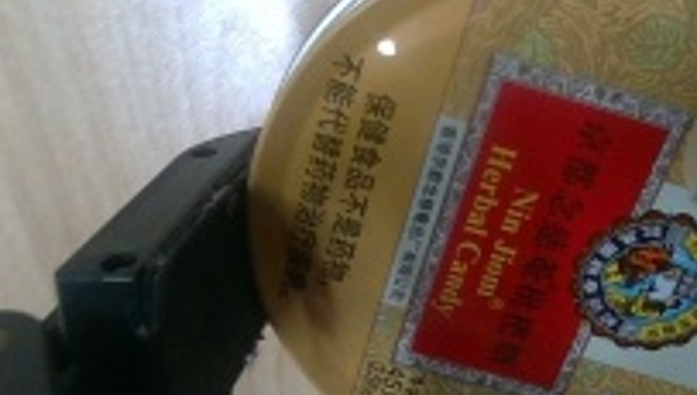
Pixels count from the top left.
Compared with the point at (77, 70), is the point at (97, 324) farther from the camera? Yes or no?
No.
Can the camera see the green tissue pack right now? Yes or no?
No.
Quick one: depth of the round gold candy tin at (568, 197)? It may not be in the frame, in which case answer absent.
7.4 centimetres.
